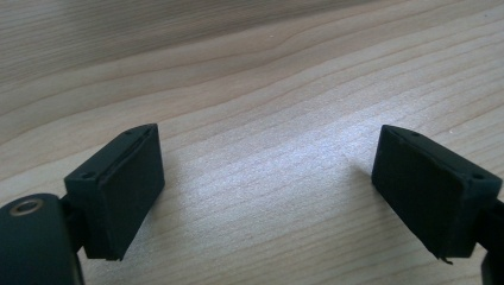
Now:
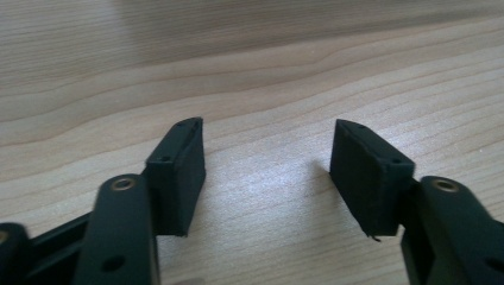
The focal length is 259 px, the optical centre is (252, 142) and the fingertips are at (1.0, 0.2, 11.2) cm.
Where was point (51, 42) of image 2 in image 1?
out of view
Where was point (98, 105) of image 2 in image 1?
[38, 112]
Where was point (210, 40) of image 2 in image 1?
[160, 32]
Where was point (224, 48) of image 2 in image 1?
[174, 39]
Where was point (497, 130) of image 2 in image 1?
[469, 107]
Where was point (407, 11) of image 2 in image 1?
out of view
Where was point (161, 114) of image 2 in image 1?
[105, 118]
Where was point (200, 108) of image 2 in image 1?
[147, 108]
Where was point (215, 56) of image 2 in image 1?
[165, 49]
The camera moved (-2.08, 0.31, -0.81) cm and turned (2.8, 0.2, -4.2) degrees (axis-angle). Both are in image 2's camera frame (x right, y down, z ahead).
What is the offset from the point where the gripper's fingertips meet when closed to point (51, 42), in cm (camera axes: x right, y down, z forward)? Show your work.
In image 1: out of view, so can't triangulate
Depth by eye ≈ 13.7 cm
Right of the camera = (x - centre x) × depth / focal length = (51 - 252) × 13.7 / 259 = -10.6 cm
Down from the camera = (y - centre y) × depth / focal length = (42 - 142) × 13.7 / 259 = -5.3 cm
Offset = (right, down, depth) - fingertips = (-10.6, -5.3, 13.7) - (1.0, 0.2, 11.2) = (-11.6, -5.5, 2.5) cm
Between the fingers? no
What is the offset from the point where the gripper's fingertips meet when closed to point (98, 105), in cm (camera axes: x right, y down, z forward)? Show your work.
In image 1: (38, 112)
Lens distortion: small
With the camera's turn undone = (38, 112) rotated by (-2.8, -0.2, 4.2) degrees = (40, 109)
Parallax in x = 40 - 98 = -58 px
Pixels from centre = 40 - 252 = -212 px
Depth = (focal length × move right - pixels from centre × move ahead) / parallax = (259 × (-2.08) - (-212) × (-0.81)) / (-58) = (-538.72 - 171.72) / (-58) = -710.44 / (-58) = 12.2 cm
Right of the camera = (x - centre x) × depth / focal length = (98 - 252) × 12.2 / 259 = -7.3 cm
Down from the camera = (y - centre y) × depth / focal length = (105 - 142) × 12.2 / 259 = -1.7 cm
Offset = (right, down, depth) - fingertips = (-7.3, -1.7, 12.2) - (1.0, 0.2, 11.2) = (-8.3, -1.9, 1.0) cm
Between the fingers? no
